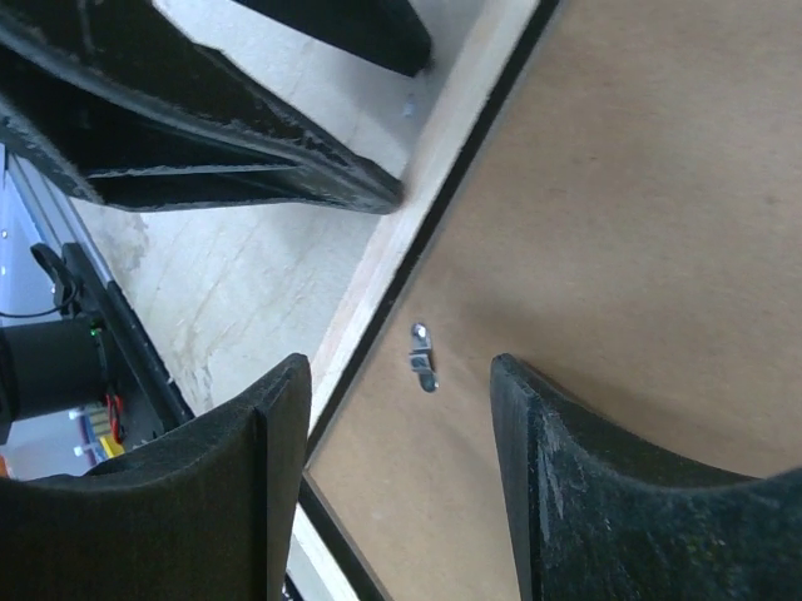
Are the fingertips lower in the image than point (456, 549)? No.
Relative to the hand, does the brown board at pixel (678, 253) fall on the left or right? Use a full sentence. To bring the tool in line with the brown board, nudge it right.
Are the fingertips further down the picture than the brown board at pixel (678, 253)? Yes.
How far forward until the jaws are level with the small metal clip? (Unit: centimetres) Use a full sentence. For the fingertips to be even with the small metal clip, the arm must advance 2.2 cm.
